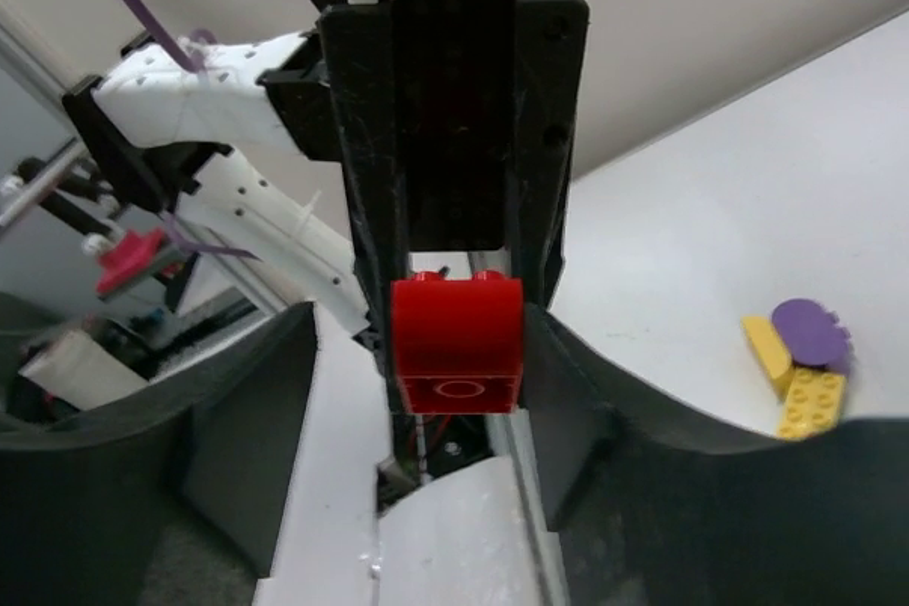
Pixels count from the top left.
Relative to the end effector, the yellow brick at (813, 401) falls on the right.
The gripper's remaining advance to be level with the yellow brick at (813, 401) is 0.100 metres.
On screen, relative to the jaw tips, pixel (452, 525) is lower.
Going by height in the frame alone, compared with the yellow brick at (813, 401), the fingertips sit higher.
